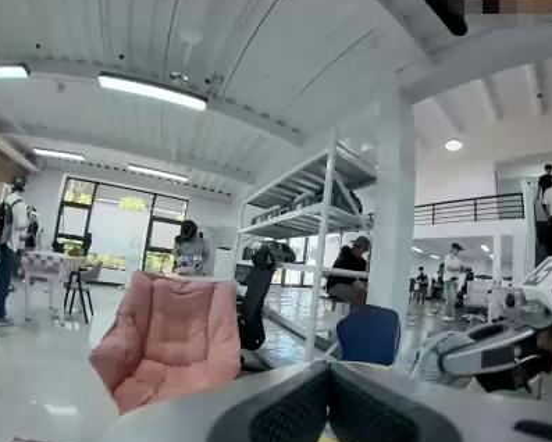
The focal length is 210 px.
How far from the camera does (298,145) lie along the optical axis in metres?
3.043

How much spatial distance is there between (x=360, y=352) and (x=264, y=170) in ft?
12.735

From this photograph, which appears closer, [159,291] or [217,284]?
[159,291]

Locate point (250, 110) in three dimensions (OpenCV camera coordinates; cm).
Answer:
(-36.8, -147.8, 279.1)

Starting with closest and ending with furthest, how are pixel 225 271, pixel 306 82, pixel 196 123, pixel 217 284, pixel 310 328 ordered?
pixel 310 328 < pixel 217 284 < pixel 306 82 < pixel 196 123 < pixel 225 271

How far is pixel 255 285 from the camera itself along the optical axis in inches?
69.29

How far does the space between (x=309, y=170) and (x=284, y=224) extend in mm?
607

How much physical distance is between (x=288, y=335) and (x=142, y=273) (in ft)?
6.038

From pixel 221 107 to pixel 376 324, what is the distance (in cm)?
288.8

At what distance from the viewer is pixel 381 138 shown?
1.640 m

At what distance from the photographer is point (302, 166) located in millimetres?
1798

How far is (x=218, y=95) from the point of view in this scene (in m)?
2.569

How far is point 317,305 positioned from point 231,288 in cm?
56.8

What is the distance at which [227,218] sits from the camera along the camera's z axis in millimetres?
5685

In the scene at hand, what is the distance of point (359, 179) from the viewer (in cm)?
183.3

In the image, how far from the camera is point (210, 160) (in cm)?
443.6

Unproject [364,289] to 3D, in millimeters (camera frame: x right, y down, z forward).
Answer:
(923, 715, 1979)

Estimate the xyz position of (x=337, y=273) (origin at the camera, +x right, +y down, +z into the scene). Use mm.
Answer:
(429, 367, 1410)

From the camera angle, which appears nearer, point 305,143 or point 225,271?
point 305,143

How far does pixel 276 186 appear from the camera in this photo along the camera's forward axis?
7.802 feet

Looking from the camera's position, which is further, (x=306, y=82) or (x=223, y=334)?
(x=306, y=82)

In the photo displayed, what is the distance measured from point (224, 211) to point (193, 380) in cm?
506.9

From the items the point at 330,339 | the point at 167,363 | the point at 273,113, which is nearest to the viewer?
the point at 167,363
